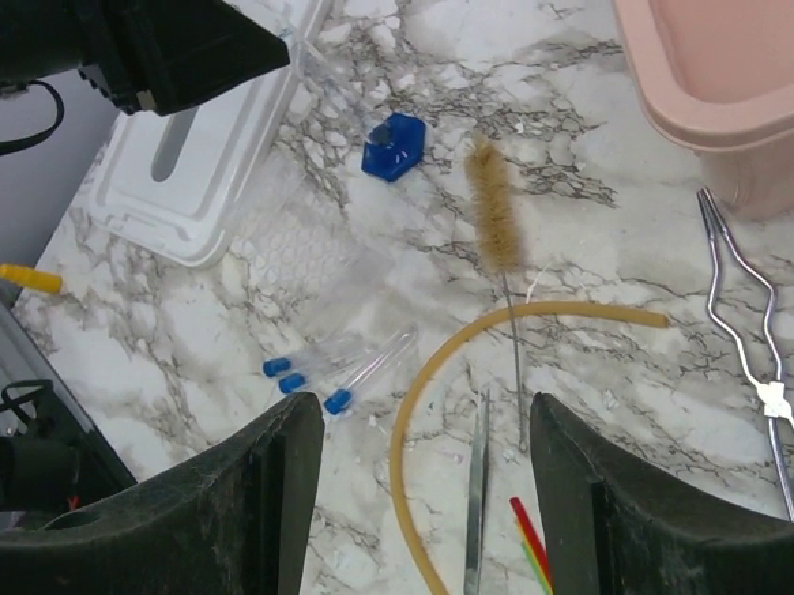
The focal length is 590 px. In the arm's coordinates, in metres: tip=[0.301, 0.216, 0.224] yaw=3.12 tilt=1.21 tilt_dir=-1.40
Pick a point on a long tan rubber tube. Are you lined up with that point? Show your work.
Long tan rubber tube: pixel (583, 309)
Going straight down, the gripper lands at: (606, 459)
Gap right in the picture ≈ -0.005 m
Gap up in the picture ≈ 0.087 m
Picture right, in the arm's axes = (cos(yaw), sin(yaw)) = (cos(3.12), sin(3.12)) = (-1.000, 0.022)
Picture up, in the arm's axes = (-sin(yaw), cos(yaw)) = (-0.022, -1.000)
Move = gap right · picture right + gap up · picture up = -0.005 · (-1.000, 0.022) + 0.087 · (-0.022, -1.000) = (0.003, -0.087) m
Goal = tip + move = (0.301, 0.216) + (0.003, -0.087) = (0.304, 0.129) m
Distance to move = √(0.003² + (-0.087)²) = 0.087 m
Lined up (within 0.02 m)? 0.087 ≥ 0.02, so no
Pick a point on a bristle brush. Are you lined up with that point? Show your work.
Bristle brush: pixel (499, 238)
Going straight down, the gripper lands at: (606, 459)
Gap right in the picture ≈ -0.051 m
Gap up in the picture ≈ 0.136 m
Picture right, in the arm's axes = (cos(yaw), sin(yaw)) = (cos(3.12), sin(3.12)) = (-1.000, 0.022)
Picture up, in the arm's axes = (-sin(yaw), cos(yaw)) = (-0.022, -1.000)
Move = gap right · picture right + gap up · picture up = -0.051 · (-1.000, 0.022) + 0.136 · (-0.022, -1.000) = (0.048, -0.137) m
Goal = tip + move = (0.301, 0.216) + (0.048, -0.137) = (0.349, 0.079) m
Distance to move = √(0.048² + (-0.137)²) = 0.145 m
Lined up (within 0.02 m)? 0.145 ≥ 0.02, so no
